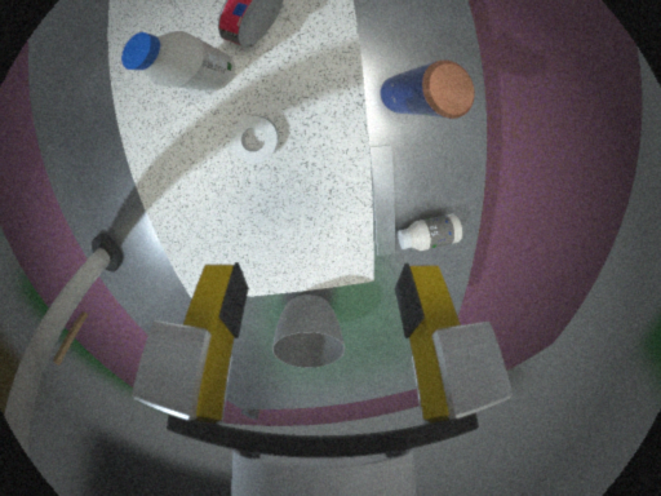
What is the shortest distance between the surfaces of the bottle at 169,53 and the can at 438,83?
approximately 18.9cm

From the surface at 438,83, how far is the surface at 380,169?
approximately 16.8cm

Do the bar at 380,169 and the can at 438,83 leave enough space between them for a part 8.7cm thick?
nope

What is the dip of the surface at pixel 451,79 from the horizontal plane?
approximately 0 degrees

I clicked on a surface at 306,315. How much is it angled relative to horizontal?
approximately 84 degrees

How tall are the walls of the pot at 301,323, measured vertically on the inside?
approximately 9.4cm

